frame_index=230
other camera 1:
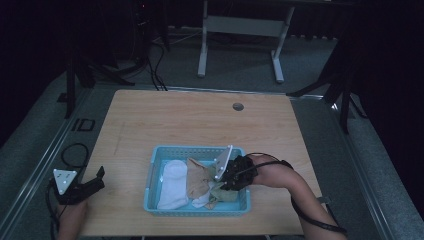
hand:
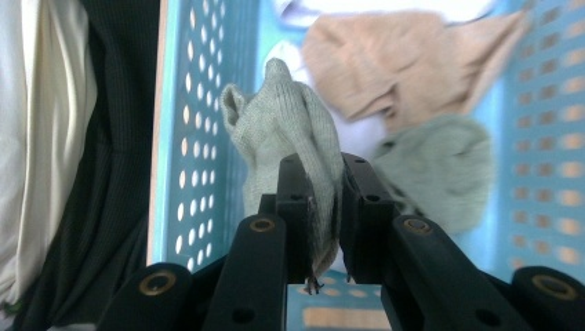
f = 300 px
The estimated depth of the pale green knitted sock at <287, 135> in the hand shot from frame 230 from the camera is one hundred ten millimetres.
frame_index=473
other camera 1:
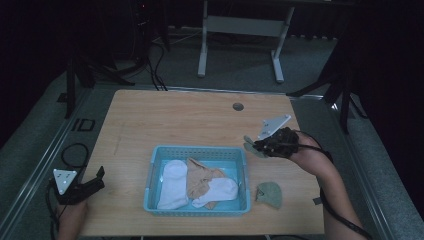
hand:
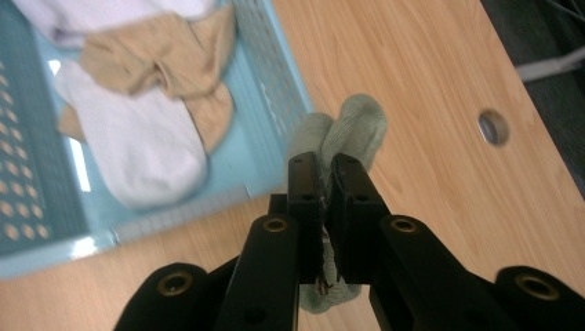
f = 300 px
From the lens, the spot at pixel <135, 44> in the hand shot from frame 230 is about two hundred twenty-two millimetres away.
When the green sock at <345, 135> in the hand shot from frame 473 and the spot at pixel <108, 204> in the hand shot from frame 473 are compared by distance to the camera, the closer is the green sock at <345, 135> in the hand shot from frame 473.
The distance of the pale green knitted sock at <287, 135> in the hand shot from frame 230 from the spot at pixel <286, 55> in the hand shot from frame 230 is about one hundred six millimetres.
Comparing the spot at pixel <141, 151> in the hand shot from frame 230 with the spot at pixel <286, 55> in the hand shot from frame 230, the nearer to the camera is the spot at pixel <286, 55> in the hand shot from frame 230.
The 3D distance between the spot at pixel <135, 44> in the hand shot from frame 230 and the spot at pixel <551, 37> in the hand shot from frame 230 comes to two hundred seventy-one millimetres.
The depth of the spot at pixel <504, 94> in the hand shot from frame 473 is three hundred ninety-five millimetres.
